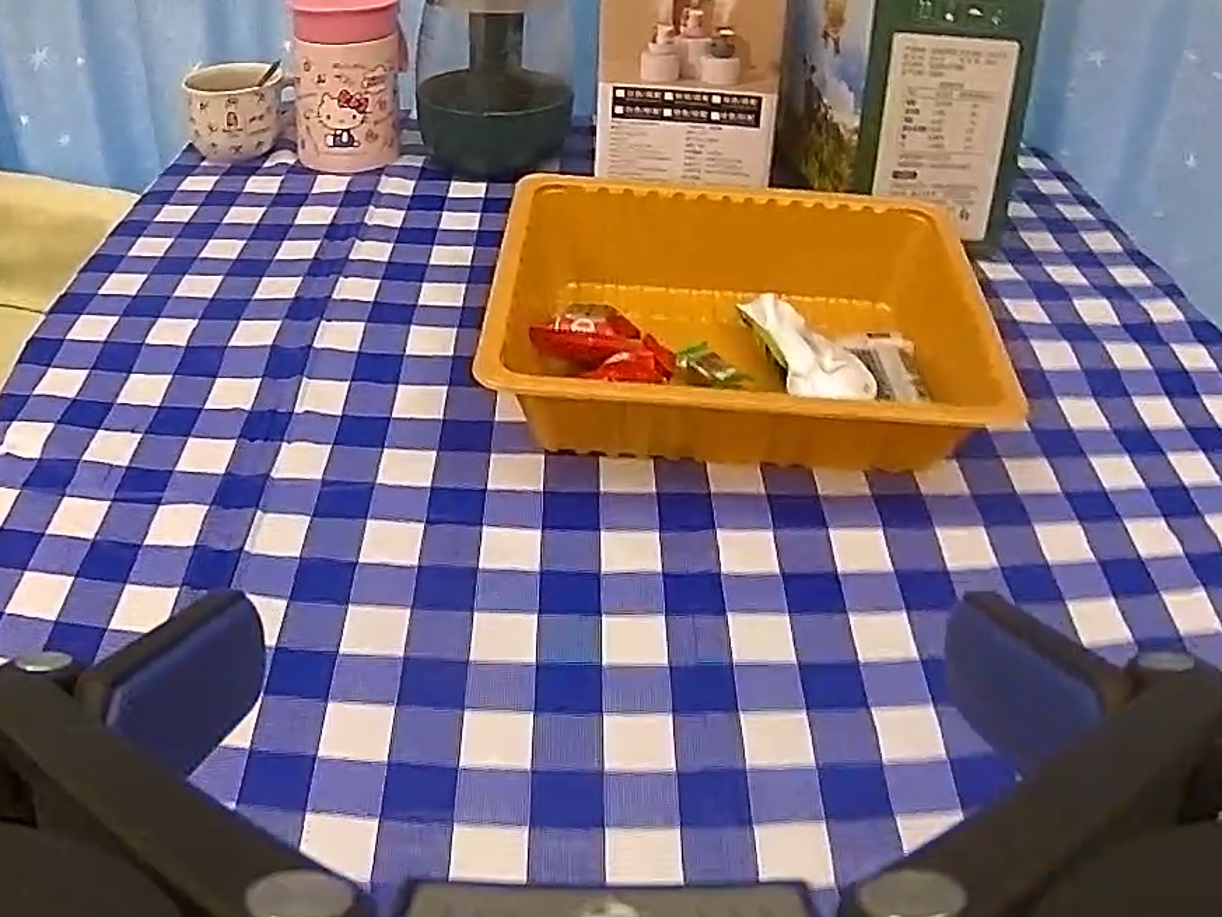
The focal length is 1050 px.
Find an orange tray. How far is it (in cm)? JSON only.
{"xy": [669, 259], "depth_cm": 66.3}
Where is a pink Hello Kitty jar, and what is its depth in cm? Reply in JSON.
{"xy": [350, 56], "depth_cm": 77.9}
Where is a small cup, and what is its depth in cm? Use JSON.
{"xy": [233, 101], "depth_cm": 79.5}
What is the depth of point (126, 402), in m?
0.556
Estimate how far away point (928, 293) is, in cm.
62.1
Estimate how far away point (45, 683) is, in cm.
8.6
